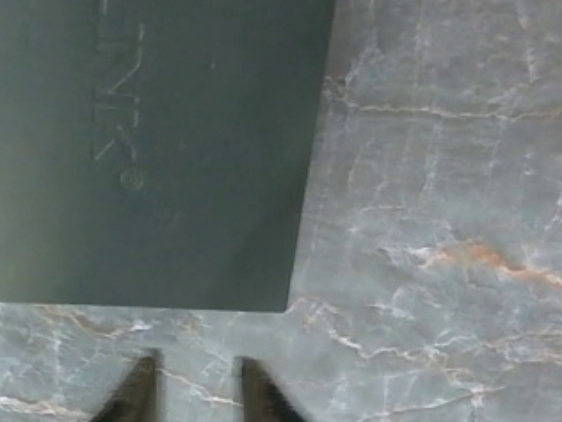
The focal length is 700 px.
Farther one, the surface at column 461, row 300 or the surface at column 176, row 8? -> Out of the surface at column 461, row 300 and the surface at column 176, row 8, the one further from the camera is the surface at column 461, row 300.
Quick check: how far is the surface at column 180, row 239 from the surface at column 537, row 184? [millimeters] -> A straight line from the surface at column 180, row 239 to the surface at column 537, row 184 would be 116 millimetres long.
what is distance between the surface at column 461, row 300 and the surface at column 305, row 43
[millimeters] -> The segment joining the surface at column 461, row 300 and the surface at column 305, row 43 has a length of 109 millimetres.
Is the surface at column 537, row 184 located more distant from the camera compared to the surface at column 305, row 43? Answer yes or no. -> Yes
Which of the surface at column 121, row 109 and the surface at column 509, row 150 is at the front, depth-wise? -> Between the surface at column 509, row 150 and the surface at column 121, row 109, the nearer to the camera turns out to be the surface at column 121, row 109.
Determine whether the surface at column 180, row 239 is positioned at a distance of less than 300 millimetres from the camera. Answer yes or no. -> Yes
